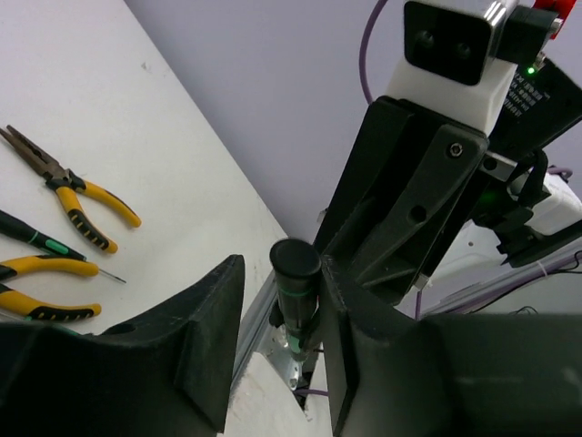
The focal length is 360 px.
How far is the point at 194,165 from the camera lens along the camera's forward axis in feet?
2.079

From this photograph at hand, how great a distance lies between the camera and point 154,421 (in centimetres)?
6.2

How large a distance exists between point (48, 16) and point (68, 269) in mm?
410

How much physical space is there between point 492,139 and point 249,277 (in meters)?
0.451

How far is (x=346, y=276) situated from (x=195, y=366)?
5.5 centimetres

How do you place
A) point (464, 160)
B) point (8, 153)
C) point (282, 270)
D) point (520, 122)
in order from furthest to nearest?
point (8, 153)
point (520, 122)
point (464, 160)
point (282, 270)

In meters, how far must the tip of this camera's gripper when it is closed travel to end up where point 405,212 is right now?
0.065

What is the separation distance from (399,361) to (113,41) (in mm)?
743

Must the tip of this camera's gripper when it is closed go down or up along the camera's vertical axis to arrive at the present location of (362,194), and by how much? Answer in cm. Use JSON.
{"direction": "up", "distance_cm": 3.1}

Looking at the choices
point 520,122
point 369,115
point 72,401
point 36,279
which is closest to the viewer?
point 72,401

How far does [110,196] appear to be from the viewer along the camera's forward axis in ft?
1.332

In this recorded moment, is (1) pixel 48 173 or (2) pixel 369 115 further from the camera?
(1) pixel 48 173

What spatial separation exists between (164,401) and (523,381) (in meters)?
0.057

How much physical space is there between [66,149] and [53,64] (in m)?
0.147

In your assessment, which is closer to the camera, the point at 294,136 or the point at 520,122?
the point at 520,122

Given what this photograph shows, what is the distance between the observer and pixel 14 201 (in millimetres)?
322

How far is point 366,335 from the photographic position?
0.212 feet

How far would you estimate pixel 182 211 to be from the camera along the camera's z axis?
0.535 metres

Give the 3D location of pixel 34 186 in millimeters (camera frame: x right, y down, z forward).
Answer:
(-257, -37, 348)

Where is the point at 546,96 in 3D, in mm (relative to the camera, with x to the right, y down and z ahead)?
(146, -73, 202)

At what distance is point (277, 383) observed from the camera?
503 millimetres

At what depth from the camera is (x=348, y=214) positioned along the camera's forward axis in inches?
6.96

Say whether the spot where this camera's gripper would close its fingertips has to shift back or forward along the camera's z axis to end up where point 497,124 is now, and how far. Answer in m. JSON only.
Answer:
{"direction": "forward", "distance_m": 0.067}

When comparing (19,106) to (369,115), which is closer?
(369,115)

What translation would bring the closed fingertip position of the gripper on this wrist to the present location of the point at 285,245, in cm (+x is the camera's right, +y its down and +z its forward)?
(0.3, -0.9, -2.2)

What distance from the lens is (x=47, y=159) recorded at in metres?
0.365

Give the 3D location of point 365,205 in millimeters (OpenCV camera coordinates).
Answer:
(36, -9, 180)
